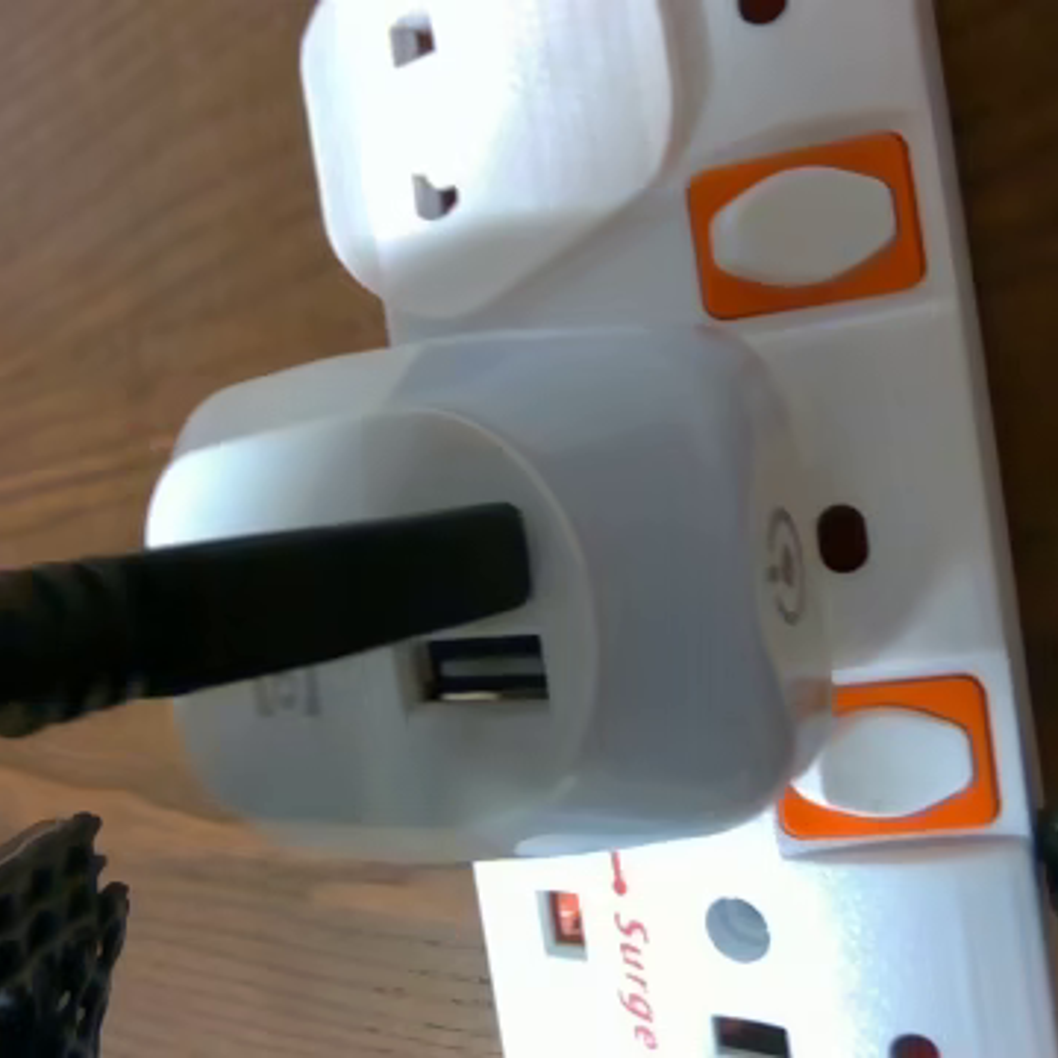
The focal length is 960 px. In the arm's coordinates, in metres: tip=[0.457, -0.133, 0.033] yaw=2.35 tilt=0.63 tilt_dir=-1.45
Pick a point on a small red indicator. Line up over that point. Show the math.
Small red indicator: at (556, 918)
Spot straight below the gripper: (609, 823)
Gap right in the image ≈ -0.008 m
Gap up in the image ≈ -0.015 m
Image right, in the arm's axes = (cos(yaw), sin(yaw)) = (cos(2.35), sin(2.35)) = (-0.703, 0.711)
Image up, in the arm's axes = (-sin(yaw), cos(yaw)) = (-0.711, -0.703)
Move = gap right * image right + gap up * image up = -0.008 * (-0.703, 0.711) + (-0.015) * (-0.711, -0.703) = (0.016, 0.005) m
New position = tip + move = (0.457, -0.133) + (0.016, 0.005) = (0.473, -0.128) m
Distance to move = sqrt(0.016^2 + 0.005^2) = 0.017 m
Lined up to begin with (within 0.02 m)? 0.017 < 0.02, so yes
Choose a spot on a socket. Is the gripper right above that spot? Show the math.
Socket: at (933, 501)
Spot straight below the gripper: (609, 823)
Gap right in the image ≈ 0.033 m
Gap up in the image ≈ 0.036 m
Image right, in the arm's axes = (cos(yaw), sin(yaw)) = (cos(2.35), sin(2.35)) = (-0.703, 0.711)
Image up, in the arm's axes = (-sin(yaw), cos(yaw)) = (-0.711, -0.703)
Move = gap right * image right + gap up * image up = 0.033 * (-0.703, 0.711) + 0.036 * (-0.711, -0.703) = (-0.049, -0.002) m
New position = tip + move = (0.457, -0.133) + (-0.049, -0.002) = (0.408, -0.135) m
Distance to move = sqrt((-0.049)^2 + (-0.002)^2) = 0.049 m
Lined up (within 0.02 m)? 0.049 >= 0.02, so no
